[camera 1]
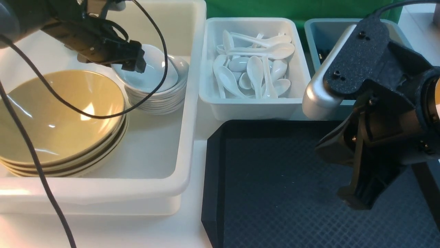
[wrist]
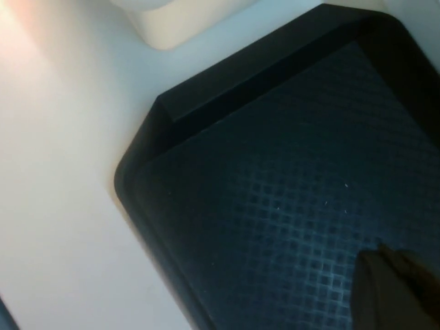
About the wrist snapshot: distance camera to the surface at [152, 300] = 338 mm.
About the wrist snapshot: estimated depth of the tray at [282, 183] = 365 mm.
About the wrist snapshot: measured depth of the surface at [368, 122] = 386 mm.
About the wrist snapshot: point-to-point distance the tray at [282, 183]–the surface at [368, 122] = 103 mm.
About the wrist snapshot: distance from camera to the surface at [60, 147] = 360 mm.
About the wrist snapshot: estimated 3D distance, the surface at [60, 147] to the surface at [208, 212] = 138 mm.
